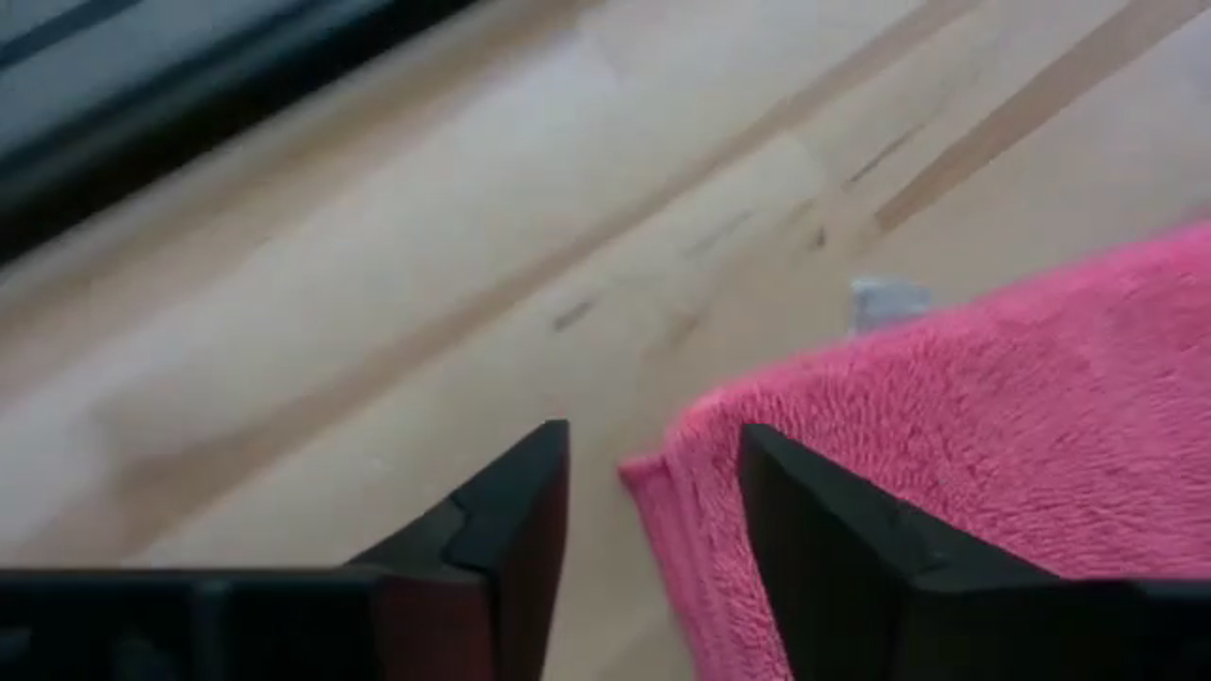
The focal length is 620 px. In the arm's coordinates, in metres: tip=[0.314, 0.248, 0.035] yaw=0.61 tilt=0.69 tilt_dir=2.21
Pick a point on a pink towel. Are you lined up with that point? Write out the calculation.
Pink towel: pixel (1015, 409)
Spot straight below the gripper: (656, 483)
Offset right in the image ~ 0.090 m
Offset up in the image ~ 0.017 m
Image right, in the arm's axes = (cos(yaw), sin(yaw)) = (cos(0.61), sin(0.61)) = (0.820, 0.573)
Image up, in the arm's axes = (-sin(yaw), cos(yaw)) = (-0.573, 0.820)
Move = offset right * image right + offset up * image up = 0.090 * (0.820, 0.573) + 0.017 * (-0.573, 0.820) = (0.064, 0.066) m
Goal = tip + move = (0.314, 0.248) + (0.064, 0.066) = (0.378, 0.314) m
Distance to move = sqrt(0.064**2 + 0.066**2) = 0.092 m
Lined up (within 0.02 m)? 0.092 >= 0.02, so no
